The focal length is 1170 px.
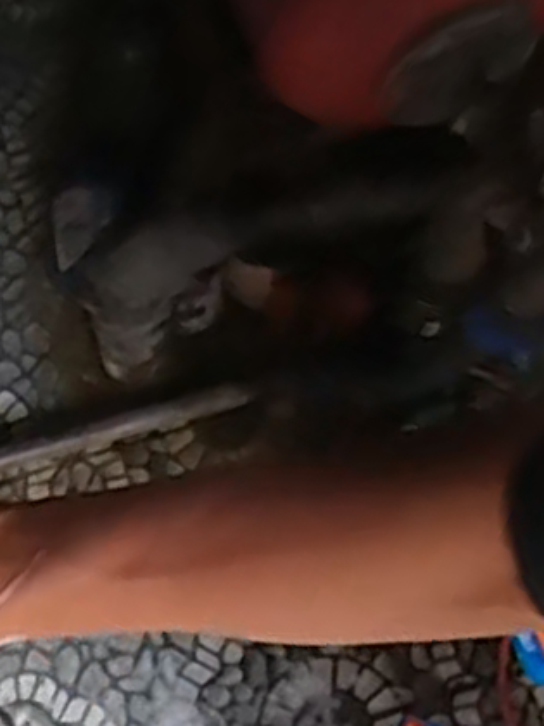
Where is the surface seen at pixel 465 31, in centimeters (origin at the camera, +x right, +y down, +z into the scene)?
(15.8, -27.2, 100.2)

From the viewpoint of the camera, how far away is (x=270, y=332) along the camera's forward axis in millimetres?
1491

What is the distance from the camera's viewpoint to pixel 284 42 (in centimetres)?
116.0

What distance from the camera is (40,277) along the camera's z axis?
148.4cm

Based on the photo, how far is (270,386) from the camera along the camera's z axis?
4.766ft

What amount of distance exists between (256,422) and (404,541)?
1030 mm

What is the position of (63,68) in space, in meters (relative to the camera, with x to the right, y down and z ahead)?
(-0.280, -0.392, 1.570)

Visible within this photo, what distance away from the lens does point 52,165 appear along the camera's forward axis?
1.510m

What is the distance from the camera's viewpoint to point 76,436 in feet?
4.593

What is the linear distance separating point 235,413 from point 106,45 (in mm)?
488

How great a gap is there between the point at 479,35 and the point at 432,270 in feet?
1.136

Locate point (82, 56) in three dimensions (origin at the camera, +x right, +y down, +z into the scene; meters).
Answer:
(-0.250, -0.401, 1.544)

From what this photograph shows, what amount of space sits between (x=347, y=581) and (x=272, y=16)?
0.810 m

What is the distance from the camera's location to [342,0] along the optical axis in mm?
1107

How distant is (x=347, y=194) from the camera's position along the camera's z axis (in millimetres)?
1212

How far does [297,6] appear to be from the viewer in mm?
1119
